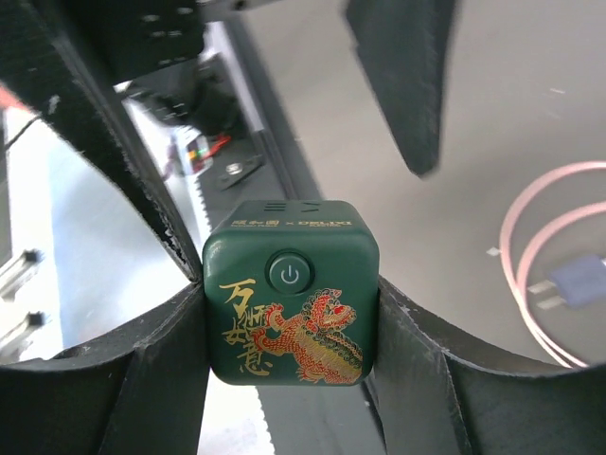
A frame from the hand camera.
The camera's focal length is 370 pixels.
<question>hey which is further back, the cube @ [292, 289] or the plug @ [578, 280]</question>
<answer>the plug</answer>
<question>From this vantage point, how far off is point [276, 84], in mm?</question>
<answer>463 millimeters</answer>
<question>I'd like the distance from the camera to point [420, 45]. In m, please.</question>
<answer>0.112 meters</answer>
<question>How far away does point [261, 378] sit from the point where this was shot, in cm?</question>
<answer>12.6 centimeters</answer>
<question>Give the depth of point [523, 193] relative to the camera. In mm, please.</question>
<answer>304 millimeters</answer>
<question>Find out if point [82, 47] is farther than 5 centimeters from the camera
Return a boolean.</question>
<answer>true</answer>
